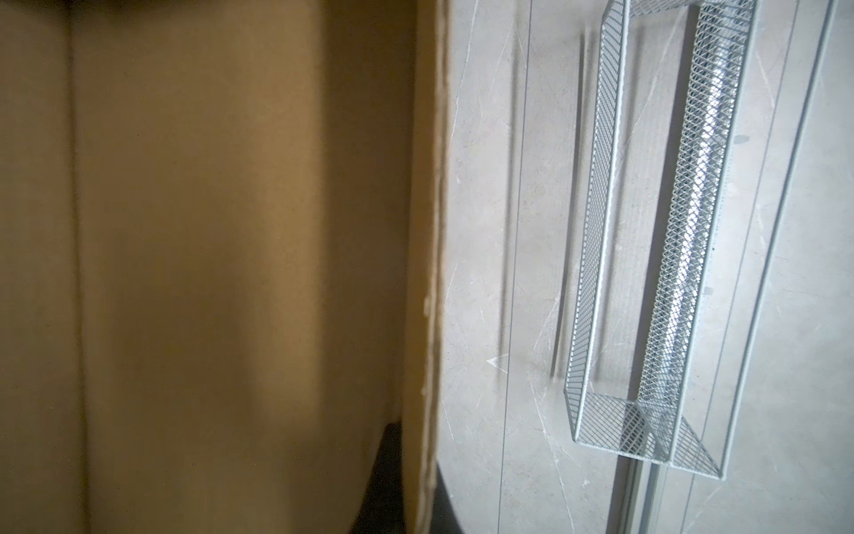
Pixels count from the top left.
how much further forward from the fingertips to the cardboard near <188, 245>
Use cm. Just the number. 3.8
How far left or right of the fingertips is the cardboard near <188, 245>? Use cm. 7.6 left
